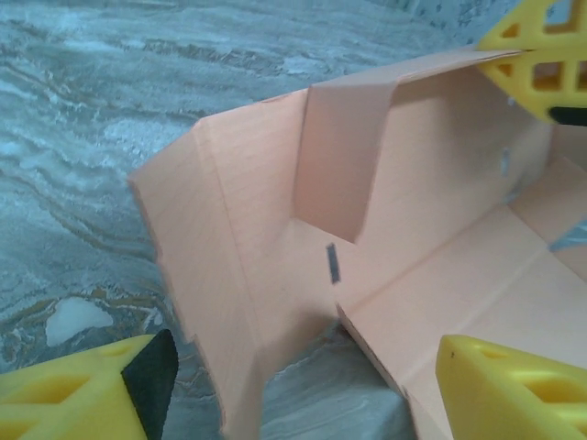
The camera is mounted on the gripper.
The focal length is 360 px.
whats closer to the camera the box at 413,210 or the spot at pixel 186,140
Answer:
The spot at pixel 186,140.
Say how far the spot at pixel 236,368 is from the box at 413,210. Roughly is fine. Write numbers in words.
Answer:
Eleven centimetres.
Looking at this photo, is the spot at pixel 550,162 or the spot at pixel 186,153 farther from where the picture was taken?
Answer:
The spot at pixel 550,162.
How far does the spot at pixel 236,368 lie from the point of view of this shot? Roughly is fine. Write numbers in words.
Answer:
Eleven centimetres.
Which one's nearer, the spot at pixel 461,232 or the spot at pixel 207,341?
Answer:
The spot at pixel 207,341.
